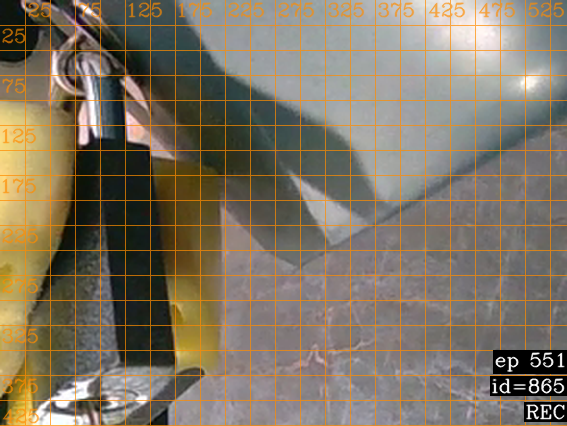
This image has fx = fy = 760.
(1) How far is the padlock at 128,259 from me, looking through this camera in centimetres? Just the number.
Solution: 8
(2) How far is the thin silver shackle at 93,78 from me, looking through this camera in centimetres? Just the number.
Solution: 10
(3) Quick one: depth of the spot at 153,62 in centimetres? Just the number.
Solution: 10
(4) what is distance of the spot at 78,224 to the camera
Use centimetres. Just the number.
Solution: 8
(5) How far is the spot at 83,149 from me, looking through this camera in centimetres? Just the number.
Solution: 9
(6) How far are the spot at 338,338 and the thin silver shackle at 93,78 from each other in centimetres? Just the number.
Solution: 18
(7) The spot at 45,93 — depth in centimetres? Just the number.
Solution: 17
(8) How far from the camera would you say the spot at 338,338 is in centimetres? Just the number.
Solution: 26
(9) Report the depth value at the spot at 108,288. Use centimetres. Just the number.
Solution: 8
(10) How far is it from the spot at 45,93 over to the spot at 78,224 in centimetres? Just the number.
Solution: 9
